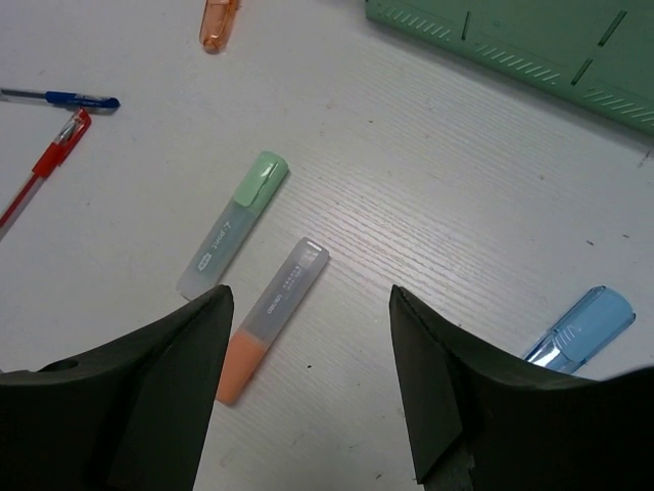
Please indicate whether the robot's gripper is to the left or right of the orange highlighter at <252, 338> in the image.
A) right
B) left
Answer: A)
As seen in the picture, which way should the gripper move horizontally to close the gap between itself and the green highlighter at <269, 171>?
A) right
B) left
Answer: B)
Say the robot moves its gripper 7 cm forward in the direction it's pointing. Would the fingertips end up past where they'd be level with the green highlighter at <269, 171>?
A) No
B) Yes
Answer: A)
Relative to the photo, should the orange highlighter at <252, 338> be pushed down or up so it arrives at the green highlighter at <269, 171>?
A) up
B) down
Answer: A)
